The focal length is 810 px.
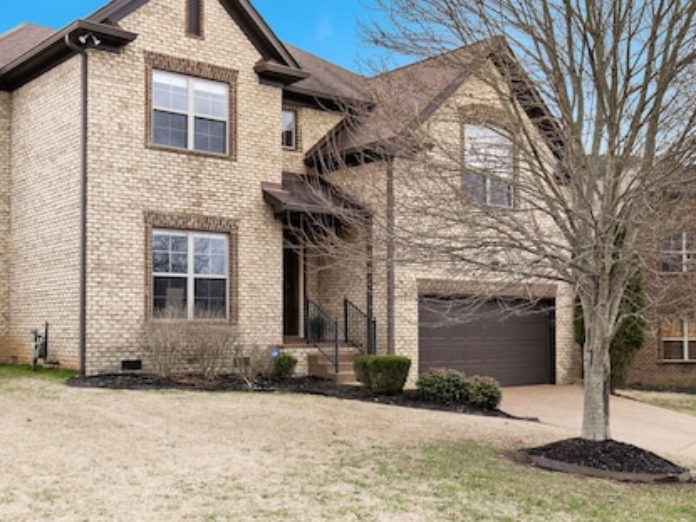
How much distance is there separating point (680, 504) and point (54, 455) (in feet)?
19.6

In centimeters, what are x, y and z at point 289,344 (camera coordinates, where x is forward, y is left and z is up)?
(1661, 122, -173)

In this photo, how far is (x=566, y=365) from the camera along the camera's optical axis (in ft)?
65.5

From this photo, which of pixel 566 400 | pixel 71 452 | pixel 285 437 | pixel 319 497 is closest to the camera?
pixel 319 497

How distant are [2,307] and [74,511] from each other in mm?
12324

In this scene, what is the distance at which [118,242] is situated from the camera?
1460 centimetres

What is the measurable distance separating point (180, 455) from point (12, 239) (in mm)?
10834

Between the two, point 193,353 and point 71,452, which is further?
point 193,353

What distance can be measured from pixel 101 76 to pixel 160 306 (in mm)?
4394

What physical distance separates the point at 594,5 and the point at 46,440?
753 centimetres

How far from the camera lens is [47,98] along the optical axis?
15.8m

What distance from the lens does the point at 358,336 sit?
1722 centimetres

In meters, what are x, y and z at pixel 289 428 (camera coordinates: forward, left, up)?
(10.13, 0.74, -2.12)

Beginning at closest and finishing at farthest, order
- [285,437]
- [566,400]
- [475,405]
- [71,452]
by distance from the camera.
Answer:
1. [71,452]
2. [285,437]
3. [475,405]
4. [566,400]

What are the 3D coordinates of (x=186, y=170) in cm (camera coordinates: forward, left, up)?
(1560, 314, 176)

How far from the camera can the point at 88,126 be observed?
14452 millimetres

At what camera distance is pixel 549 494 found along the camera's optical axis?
7.61 meters

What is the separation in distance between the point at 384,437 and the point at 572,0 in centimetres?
555

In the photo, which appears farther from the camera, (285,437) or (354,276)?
(354,276)

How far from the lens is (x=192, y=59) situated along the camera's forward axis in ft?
52.0

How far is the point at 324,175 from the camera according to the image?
17.0 m

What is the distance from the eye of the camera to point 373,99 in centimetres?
1009

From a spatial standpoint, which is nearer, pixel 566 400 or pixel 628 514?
pixel 628 514
